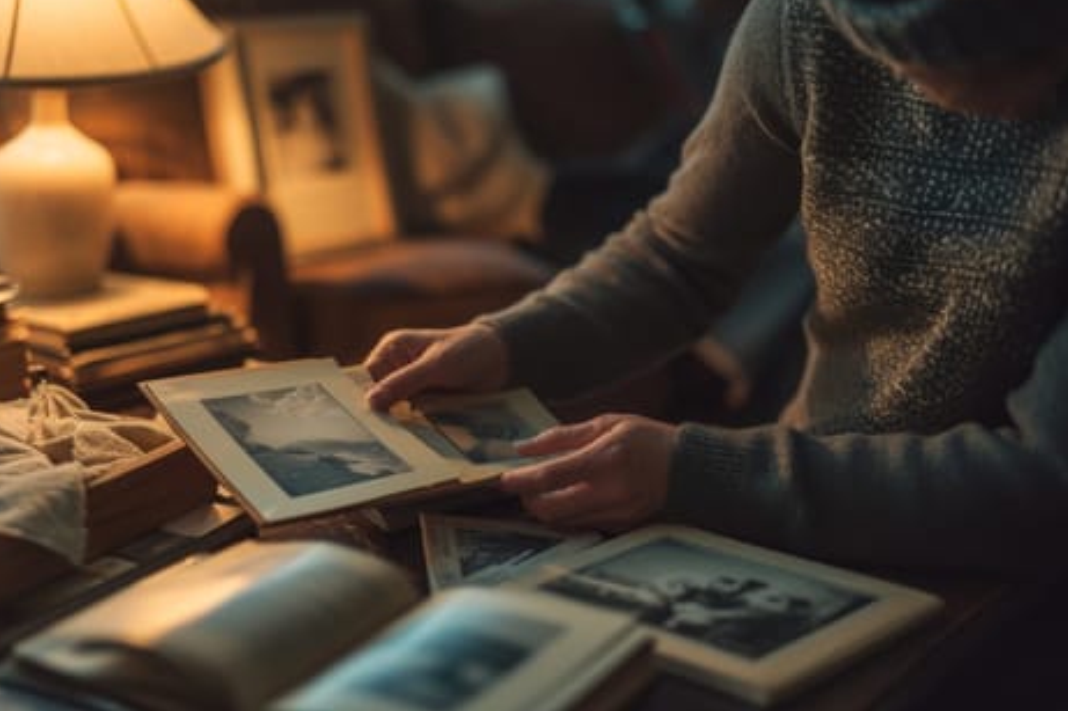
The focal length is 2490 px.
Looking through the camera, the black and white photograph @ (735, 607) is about 1.50m away.
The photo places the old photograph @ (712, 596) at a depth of 1.52m.
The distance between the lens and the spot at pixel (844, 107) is 1.71m.
